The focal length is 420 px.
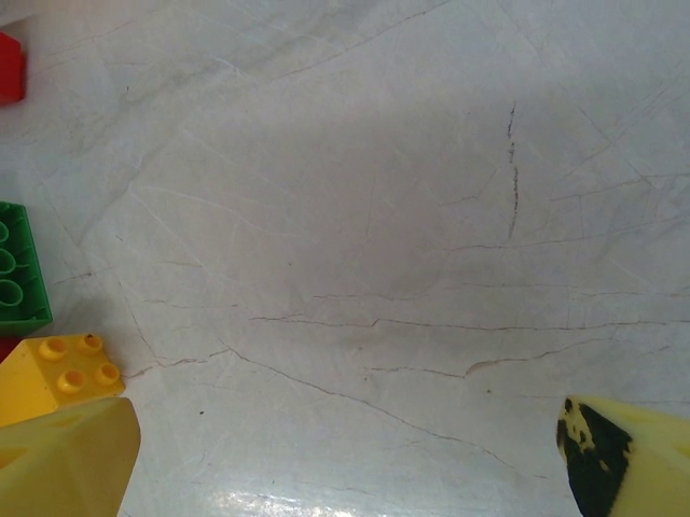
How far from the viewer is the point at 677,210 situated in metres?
0.12

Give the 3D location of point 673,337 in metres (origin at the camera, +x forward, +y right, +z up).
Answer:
(0.121, 0.096, -0.022)

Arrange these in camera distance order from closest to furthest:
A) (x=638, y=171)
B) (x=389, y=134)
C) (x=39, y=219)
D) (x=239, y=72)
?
1. (x=638, y=171)
2. (x=389, y=134)
3. (x=239, y=72)
4. (x=39, y=219)

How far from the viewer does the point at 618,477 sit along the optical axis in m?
0.07

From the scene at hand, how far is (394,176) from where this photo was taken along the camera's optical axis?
0.500 feet

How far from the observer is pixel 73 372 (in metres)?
0.16

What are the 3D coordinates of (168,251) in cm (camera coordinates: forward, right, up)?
(18.2, -7.4, 0.4)

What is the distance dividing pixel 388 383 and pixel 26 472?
0.11 meters

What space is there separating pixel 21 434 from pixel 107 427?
1.4 centimetres

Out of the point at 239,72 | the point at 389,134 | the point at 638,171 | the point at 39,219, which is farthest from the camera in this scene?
the point at 39,219

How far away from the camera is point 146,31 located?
7.75 inches

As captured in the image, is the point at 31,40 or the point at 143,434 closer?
the point at 143,434

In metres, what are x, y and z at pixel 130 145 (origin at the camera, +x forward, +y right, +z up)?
(0.194, -0.096, 0.053)

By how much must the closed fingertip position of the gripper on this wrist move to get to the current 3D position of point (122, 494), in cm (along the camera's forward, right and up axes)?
(-0.5, -4.7, -1.4)

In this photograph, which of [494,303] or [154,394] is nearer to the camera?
[494,303]

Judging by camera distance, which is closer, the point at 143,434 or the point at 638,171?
the point at 638,171

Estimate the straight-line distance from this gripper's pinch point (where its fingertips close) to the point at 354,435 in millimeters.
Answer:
62

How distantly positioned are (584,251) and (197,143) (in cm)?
15.4

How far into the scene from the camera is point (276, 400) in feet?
0.52

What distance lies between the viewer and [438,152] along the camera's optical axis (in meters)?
0.15

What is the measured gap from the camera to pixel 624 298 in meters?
0.13

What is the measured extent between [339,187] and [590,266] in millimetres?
88

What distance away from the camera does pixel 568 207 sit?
0.13 metres

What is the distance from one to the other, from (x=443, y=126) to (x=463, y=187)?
0.02 metres

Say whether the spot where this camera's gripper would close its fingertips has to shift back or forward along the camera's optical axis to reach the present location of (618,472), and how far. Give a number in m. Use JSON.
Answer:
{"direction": "back", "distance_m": 0.019}

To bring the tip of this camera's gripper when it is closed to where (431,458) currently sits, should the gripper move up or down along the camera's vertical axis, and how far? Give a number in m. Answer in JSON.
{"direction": "down", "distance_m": 0.031}

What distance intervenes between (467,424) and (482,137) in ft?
0.32
